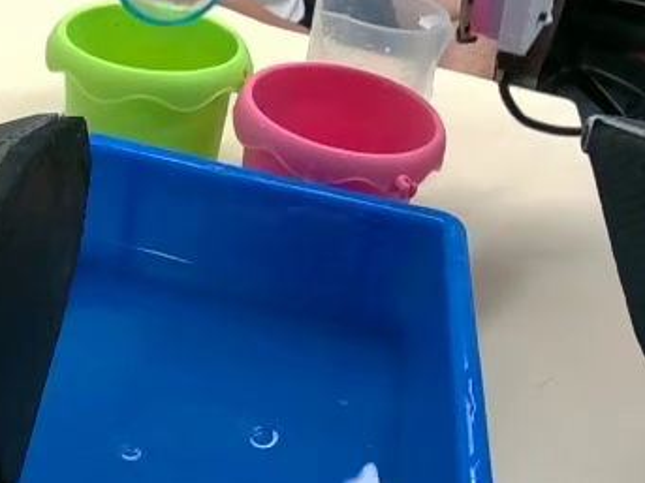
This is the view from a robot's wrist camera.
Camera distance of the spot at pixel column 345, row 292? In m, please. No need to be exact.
0.35 m.
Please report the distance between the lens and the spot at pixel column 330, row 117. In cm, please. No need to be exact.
41 cm.
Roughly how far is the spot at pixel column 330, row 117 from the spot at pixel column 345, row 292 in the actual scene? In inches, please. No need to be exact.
5 in.
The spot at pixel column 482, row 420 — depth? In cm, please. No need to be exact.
24 cm.
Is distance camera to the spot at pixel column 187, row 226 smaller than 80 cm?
Yes.
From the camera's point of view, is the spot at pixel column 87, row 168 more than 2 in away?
Yes.
